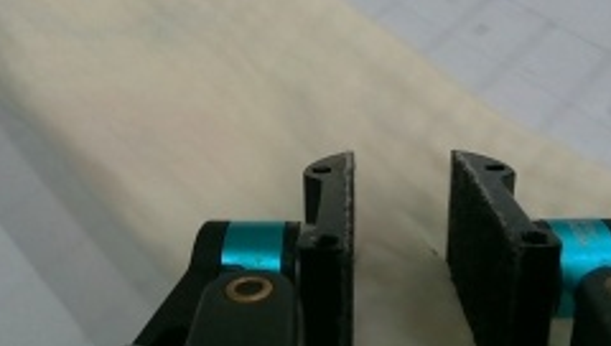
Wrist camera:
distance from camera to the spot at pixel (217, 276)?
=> Somewhere near 0.08 m.
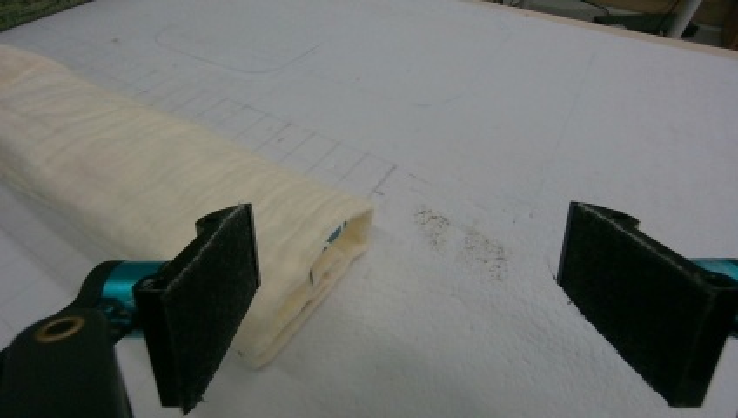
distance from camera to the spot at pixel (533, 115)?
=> Somewhere near 0.25 m.
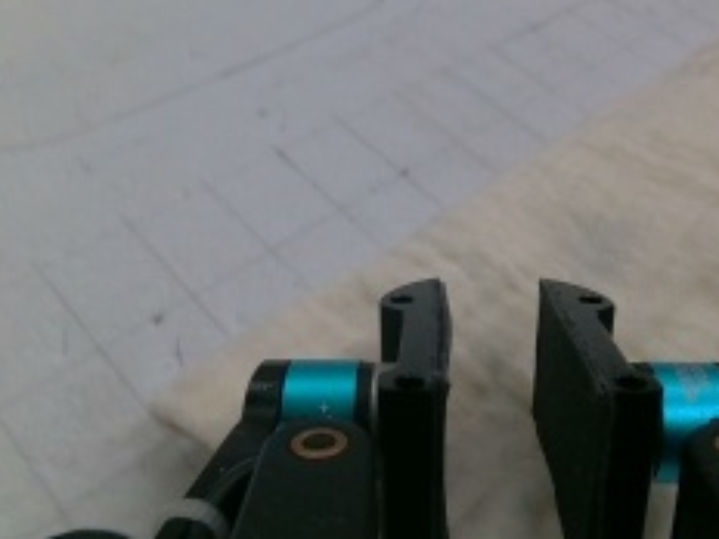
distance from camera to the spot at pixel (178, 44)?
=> Somewhere near 0.19 m.
